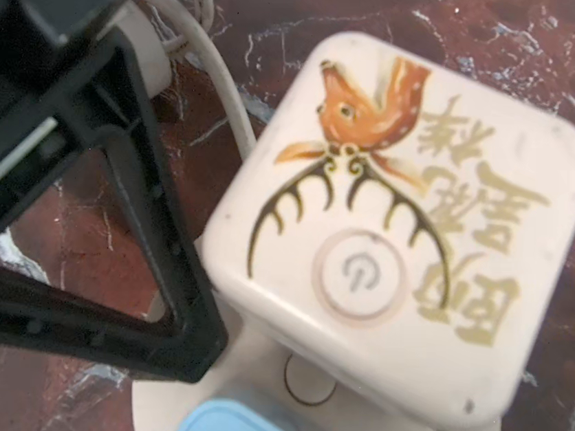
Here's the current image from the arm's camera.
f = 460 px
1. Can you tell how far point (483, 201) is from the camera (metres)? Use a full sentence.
The depth of point (483, 201) is 0.081 metres.
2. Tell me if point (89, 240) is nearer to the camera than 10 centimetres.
No.
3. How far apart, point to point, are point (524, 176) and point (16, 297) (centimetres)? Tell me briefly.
Straight-line distance, point (524, 176) to point (16, 297): 9.8 centimetres.
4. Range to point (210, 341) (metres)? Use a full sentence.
The distance between the lens and point (210, 341) is 0.122 metres.
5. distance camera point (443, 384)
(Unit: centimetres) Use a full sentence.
In camera coordinates, point (443, 384) has a depth of 7.3 centimetres.
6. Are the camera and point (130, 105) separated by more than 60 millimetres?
Yes.
